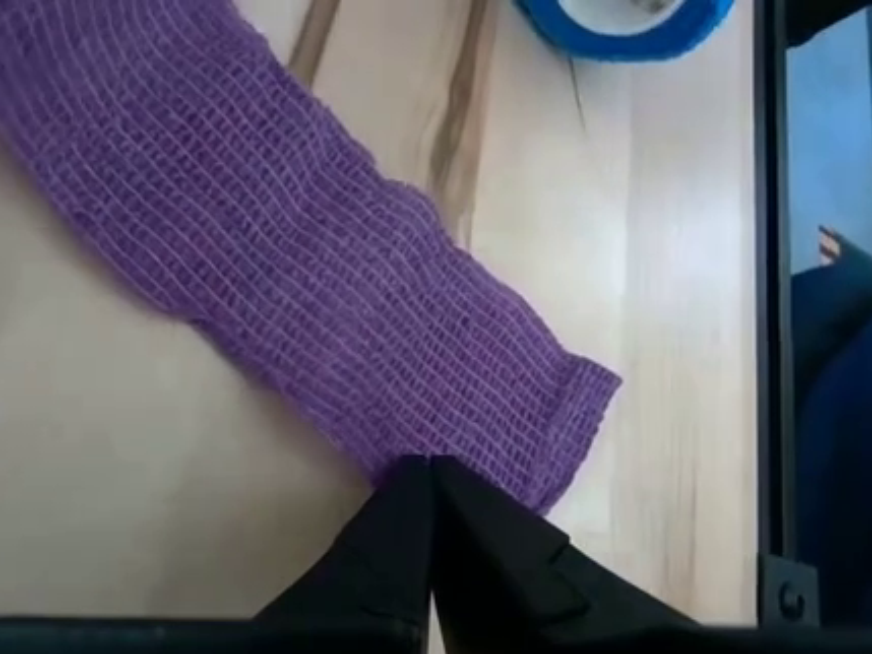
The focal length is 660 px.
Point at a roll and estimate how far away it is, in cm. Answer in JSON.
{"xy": [600, 29], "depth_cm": 13.9}
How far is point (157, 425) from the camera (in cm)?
8.8
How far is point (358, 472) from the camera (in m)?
0.10
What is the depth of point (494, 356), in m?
0.12
